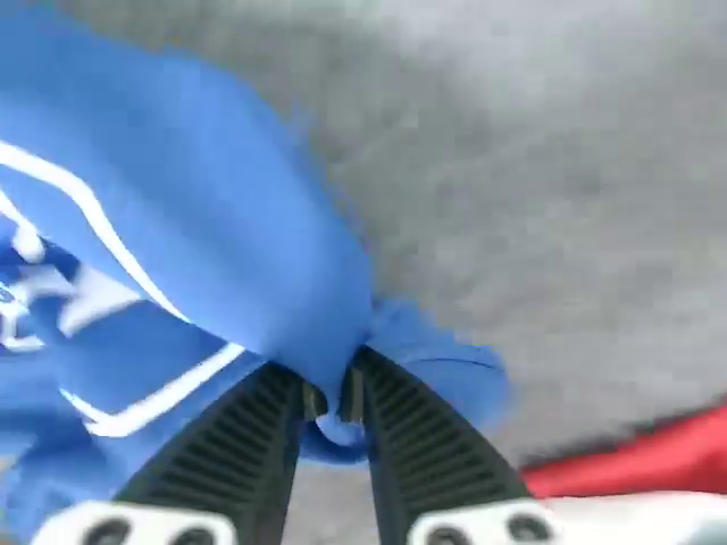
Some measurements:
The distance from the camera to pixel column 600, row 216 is 184 millimeters.
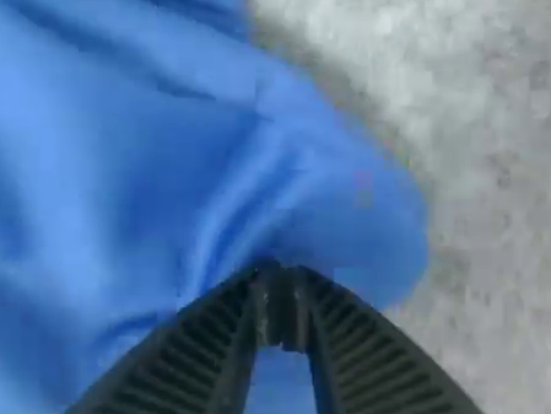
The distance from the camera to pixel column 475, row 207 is 145 millimeters.
